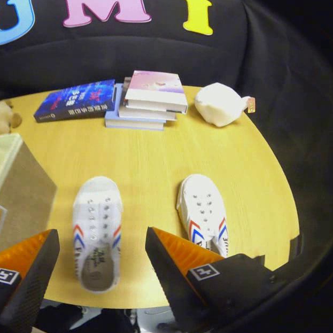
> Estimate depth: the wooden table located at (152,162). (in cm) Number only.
40.4
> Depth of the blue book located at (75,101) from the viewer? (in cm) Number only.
43.5
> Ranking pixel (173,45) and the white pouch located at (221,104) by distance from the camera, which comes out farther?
pixel (173,45)
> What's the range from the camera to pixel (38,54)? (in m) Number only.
0.457
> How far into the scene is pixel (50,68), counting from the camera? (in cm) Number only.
53.7
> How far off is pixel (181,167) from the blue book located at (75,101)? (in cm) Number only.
37.0
